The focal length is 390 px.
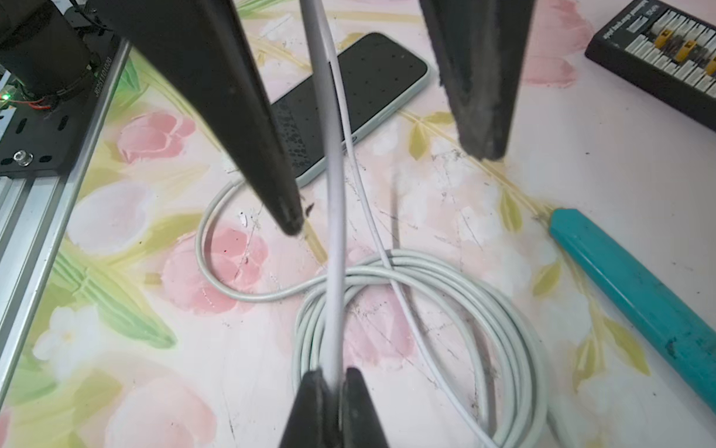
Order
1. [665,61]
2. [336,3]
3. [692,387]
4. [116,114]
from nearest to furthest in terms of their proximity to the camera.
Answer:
[692,387], [665,61], [116,114], [336,3]

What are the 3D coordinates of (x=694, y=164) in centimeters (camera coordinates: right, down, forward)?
(22.3, -4.0, 27.8)

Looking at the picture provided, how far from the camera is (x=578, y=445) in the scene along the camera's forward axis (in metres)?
0.223

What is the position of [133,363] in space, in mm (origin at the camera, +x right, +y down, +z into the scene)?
(-141, 80, 248)

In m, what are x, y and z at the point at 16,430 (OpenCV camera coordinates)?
(-0.205, 0.114, 0.237)

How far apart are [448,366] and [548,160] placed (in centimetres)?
15.1

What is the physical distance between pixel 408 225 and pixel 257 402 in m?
0.137

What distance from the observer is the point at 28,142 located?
30.9 cm

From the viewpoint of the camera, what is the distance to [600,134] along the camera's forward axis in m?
0.291

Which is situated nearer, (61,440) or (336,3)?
(61,440)

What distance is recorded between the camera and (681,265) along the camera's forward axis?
0.254 m

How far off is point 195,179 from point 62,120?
0.476 ft

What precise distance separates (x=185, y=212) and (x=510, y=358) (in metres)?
0.230

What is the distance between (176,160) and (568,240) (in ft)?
0.936

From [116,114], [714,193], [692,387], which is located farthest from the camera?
[116,114]

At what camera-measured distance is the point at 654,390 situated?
0.231 m

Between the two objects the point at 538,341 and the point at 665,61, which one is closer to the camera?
the point at 538,341

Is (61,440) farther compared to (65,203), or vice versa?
(65,203)

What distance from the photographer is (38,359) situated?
9.91 inches

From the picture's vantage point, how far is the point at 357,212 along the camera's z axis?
27.8 centimetres

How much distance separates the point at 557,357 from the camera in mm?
239

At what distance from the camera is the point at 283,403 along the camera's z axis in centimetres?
23.6

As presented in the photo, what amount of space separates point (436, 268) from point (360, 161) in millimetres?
94
